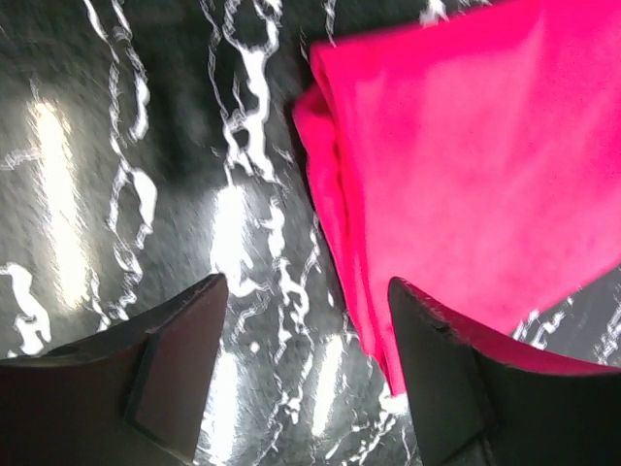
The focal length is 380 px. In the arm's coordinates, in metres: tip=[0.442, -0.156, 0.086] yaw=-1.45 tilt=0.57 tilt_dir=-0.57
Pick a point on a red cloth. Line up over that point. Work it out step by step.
Red cloth: pixel (462, 138)
Where the gripper would land: (259, 219)
Gap right in the picture ≈ 0.103 m
Gap up in the picture ≈ 0.045 m
Picture right, in the arm's axes = (cos(yaw), sin(yaw)) = (cos(-1.45), sin(-1.45)) = (0.121, -0.993)
Picture up, in the arm's axes = (-sin(yaw), cos(yaw)) = (0.993, 0.121)
Move = gap right × picture right + gap up × picture up = 0.103 × (0.121, -0.993) + 0.045 × (0.993, 0.121) = (0.057, -0.097) m
Target = tip + move = (0.442, -0.156) + (0.057, -0.097) = (0.499, -0.253) m
Distance to move = √(0.057² + (-0.097)²) = 0.113 m
Lined up before moving (within 0.02 m)? 0.113 ≥ 0.02, so no
